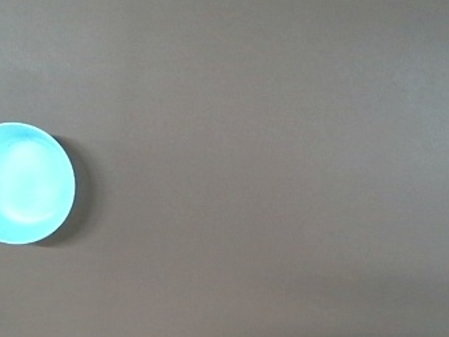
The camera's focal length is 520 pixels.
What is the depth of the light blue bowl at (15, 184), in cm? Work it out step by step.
Real span ≈ 12.0 cm
Edges: (13, 123), (13, 243)
Span in pixels = 243 - 123 = 120 px
Distance = focal length · real span / span in pixels = 520 · 12.0 / 120 = 52.0 cm
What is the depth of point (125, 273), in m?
0.56
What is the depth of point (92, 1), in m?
0.52
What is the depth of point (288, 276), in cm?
55.7
